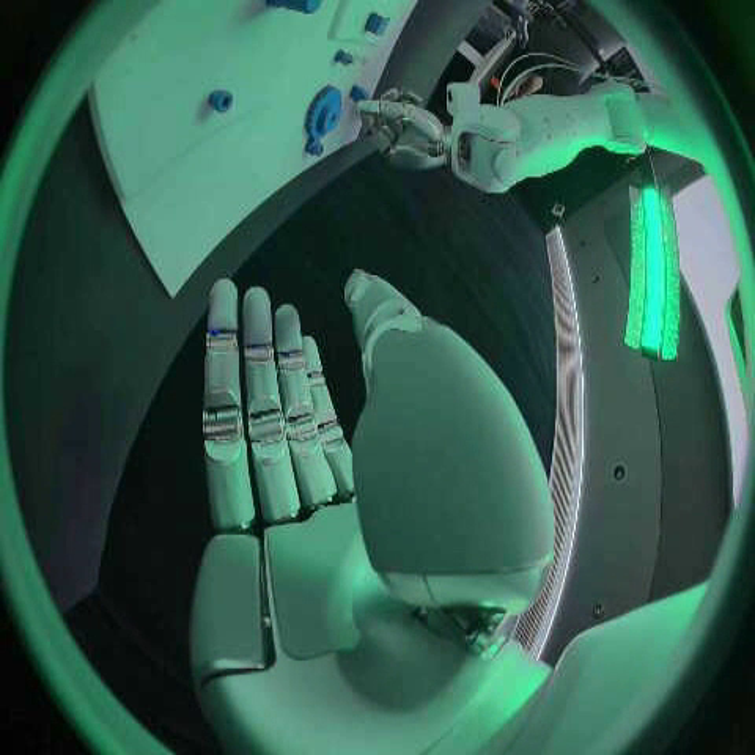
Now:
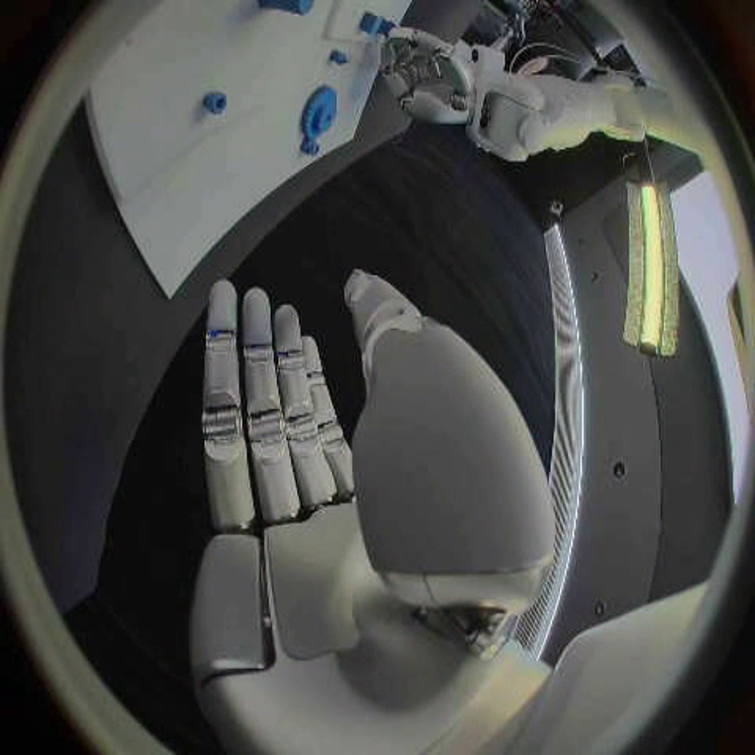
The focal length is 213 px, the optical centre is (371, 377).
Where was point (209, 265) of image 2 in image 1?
[212, 264]
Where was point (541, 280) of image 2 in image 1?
[542, 282]
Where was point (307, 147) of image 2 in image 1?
[311, 147]
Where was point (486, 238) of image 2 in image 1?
[487, 239]
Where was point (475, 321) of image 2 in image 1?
[476, 322]
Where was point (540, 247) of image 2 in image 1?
[541, 249]
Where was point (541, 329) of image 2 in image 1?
[542, 330]
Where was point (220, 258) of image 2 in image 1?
[222, 258]
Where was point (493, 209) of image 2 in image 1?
[494, 211]
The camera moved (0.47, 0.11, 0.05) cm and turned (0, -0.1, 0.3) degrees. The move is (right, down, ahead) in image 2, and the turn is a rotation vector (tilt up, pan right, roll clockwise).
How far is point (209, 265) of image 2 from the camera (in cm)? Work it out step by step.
Same point in image 1: (212, 264)
Lens distortion: too large to triangulate
Depth ≈ 20.9 cm
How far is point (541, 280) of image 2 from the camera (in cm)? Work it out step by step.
Same point in image 1: (542, 282)
Lens distortion: too large to triangulate
Depth ≈ 147.4 cm
